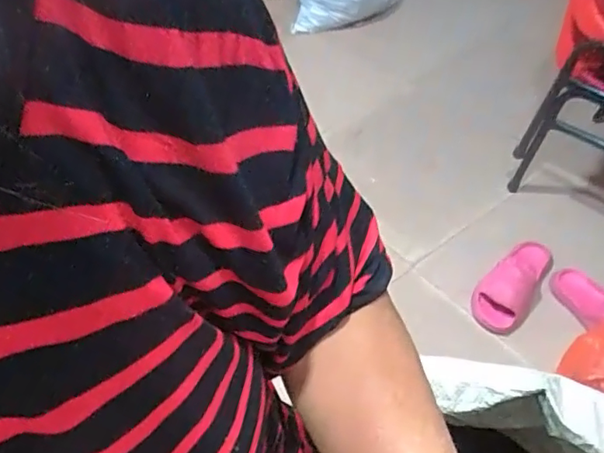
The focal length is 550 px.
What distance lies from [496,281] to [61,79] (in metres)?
1.035

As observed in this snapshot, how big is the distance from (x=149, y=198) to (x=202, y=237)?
1.14 inches

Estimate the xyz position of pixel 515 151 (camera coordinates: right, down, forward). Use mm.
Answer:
(495, -174, 1287)

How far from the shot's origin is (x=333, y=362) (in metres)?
0.309

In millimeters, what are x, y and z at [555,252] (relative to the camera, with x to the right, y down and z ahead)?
(554, 57, 1211)

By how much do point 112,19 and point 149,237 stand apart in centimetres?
6.8

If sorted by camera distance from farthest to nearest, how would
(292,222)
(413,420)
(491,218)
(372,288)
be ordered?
(491,218), (372,288), (413,420), (292,222)

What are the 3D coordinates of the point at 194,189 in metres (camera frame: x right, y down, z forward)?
(-0.036, -0.012, 0.184)

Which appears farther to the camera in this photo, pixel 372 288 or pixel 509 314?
pixel 509 314

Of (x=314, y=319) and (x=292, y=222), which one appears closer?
(x=292, y=222)

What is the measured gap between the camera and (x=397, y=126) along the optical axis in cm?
144.1

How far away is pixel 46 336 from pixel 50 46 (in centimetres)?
8.5

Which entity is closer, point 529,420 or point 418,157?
point 529,420

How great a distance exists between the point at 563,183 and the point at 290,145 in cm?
129.7

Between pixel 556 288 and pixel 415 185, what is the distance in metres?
0.458

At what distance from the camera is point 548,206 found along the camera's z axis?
4.081 ft

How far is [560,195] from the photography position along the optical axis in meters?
1.275

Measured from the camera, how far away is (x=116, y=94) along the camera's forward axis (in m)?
0.159

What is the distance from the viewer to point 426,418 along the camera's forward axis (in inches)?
11.37

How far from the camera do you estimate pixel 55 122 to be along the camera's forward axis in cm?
15.0

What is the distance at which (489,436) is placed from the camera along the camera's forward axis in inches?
29.21

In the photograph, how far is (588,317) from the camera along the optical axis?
1022mm

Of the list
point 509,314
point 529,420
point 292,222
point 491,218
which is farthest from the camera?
point 491,218
